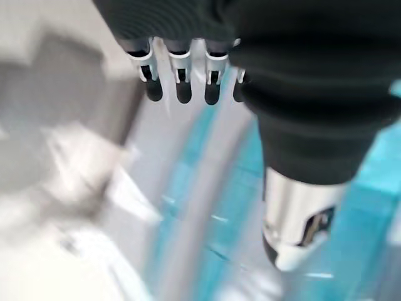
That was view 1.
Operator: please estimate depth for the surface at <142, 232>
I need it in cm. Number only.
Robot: 33.1
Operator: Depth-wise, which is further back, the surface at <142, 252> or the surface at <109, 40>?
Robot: surface at <109, 40>
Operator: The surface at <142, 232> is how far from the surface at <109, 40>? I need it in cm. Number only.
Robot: 48.3
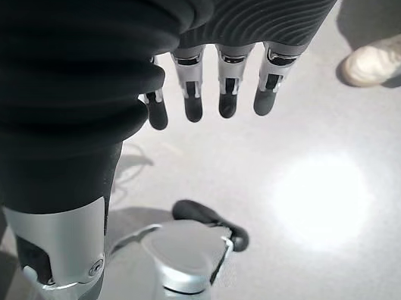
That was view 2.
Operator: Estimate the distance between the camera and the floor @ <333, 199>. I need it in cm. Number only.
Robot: 48.9
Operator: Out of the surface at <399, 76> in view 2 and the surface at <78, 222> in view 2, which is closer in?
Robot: surface at <78, 222> in view 2
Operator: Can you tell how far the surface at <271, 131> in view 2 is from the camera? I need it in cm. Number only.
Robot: 51.9
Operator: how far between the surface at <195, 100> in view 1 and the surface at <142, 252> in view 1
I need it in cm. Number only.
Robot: 27.2
